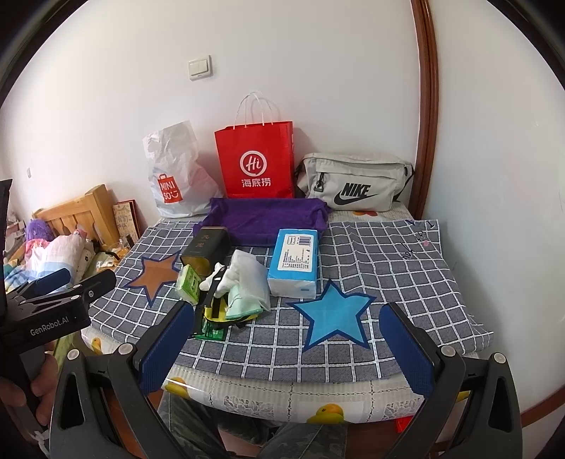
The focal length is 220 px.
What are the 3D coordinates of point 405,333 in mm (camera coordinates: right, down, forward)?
(51, 40, 78)

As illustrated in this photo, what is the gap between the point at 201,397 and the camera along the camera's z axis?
262 mm

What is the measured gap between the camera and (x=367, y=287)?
41.3cm

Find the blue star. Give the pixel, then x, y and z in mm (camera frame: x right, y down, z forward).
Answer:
(333, 314), at (86, 134, 377)

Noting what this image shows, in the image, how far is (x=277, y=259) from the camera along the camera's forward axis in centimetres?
43.1

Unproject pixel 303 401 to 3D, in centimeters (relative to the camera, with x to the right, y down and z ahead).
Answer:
(2.4, 23.7, 25.5)

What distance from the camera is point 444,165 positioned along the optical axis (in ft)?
1.846

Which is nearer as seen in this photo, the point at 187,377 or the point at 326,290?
the point at 187,377

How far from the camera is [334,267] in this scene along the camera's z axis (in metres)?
0.479

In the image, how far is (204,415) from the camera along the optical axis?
1.169ft

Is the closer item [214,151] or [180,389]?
[180,389]

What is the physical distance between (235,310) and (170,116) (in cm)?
75.8

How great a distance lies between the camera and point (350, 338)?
0.332 meters

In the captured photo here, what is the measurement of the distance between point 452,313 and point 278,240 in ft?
1.351

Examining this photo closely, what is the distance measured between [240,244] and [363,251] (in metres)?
0.312

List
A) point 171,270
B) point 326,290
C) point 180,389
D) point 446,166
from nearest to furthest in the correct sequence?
point 180,389, point 326,290, point 171,270, point 446,166

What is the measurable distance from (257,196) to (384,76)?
0.627 m

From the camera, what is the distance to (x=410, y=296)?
38.8 cm
